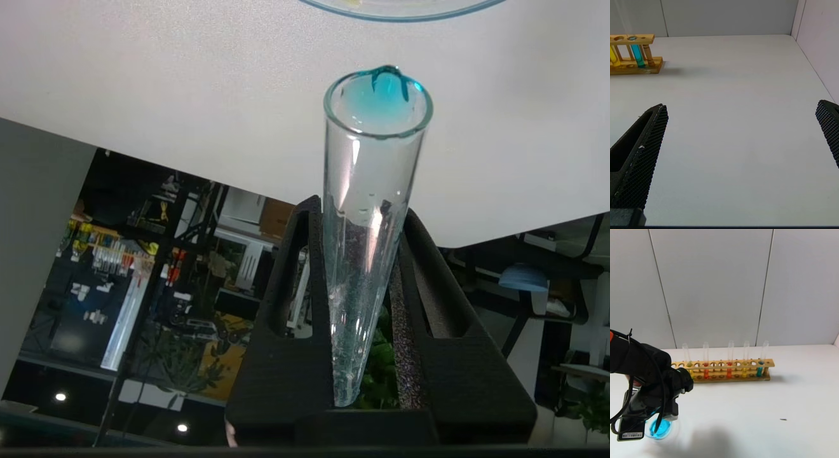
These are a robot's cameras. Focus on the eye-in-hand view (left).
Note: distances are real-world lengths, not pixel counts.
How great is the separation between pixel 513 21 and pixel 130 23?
7.09 inches

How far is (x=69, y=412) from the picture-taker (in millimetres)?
3126

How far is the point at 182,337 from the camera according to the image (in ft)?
10.141

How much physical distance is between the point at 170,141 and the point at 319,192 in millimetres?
146

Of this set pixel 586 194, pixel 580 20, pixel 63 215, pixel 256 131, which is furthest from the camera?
pixel 63 215

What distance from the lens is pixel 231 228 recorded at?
2841 millimetres

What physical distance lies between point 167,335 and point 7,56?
119.43 inches

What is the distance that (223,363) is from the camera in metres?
3.131

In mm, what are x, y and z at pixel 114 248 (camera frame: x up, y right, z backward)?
(-103, -1048, -2293)

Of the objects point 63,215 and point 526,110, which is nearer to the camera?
point 526,110

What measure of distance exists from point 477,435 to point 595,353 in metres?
3.270

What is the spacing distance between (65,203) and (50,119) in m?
0.470

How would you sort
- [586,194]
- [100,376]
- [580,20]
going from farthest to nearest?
[100,376] → [586,194] → [580,20]

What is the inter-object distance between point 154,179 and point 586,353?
2866mm

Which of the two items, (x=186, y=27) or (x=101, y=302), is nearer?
(x=186, y=27)

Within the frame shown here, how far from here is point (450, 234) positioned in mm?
423

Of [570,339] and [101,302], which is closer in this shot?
[570,339]

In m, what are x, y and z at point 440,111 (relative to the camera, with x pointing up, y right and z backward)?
(0.060, 0.070, -0.209)

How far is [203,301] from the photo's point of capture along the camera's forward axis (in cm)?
291.5

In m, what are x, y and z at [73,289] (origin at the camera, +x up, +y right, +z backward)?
(-0.479, -1.821, -3.287)

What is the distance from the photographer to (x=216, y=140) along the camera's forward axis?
1.115 feet

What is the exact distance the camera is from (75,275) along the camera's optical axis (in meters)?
3.303

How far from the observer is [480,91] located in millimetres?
183
